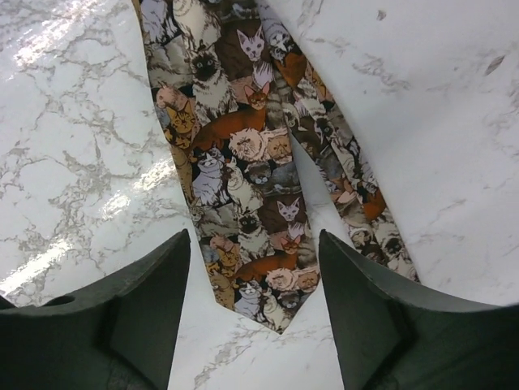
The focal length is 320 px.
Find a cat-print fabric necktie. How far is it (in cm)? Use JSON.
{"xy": [235, 85], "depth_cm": 17.1}
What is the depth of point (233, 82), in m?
0.169
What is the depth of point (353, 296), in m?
0.098
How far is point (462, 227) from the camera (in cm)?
23.7
